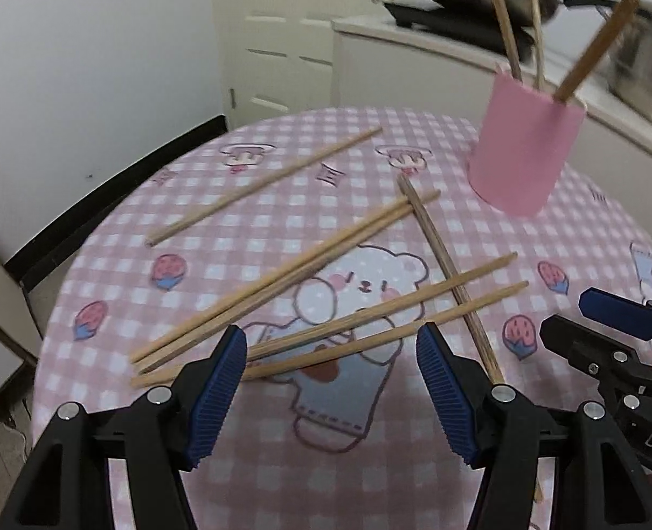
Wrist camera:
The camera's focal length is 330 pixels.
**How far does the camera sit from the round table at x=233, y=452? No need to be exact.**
~138 mm.

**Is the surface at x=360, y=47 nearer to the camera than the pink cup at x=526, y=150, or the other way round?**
The pink cup at x=526, y=150.

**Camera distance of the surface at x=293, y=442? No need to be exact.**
~143 mm.

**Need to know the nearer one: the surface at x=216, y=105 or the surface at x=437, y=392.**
The surface at x=437, y=392.

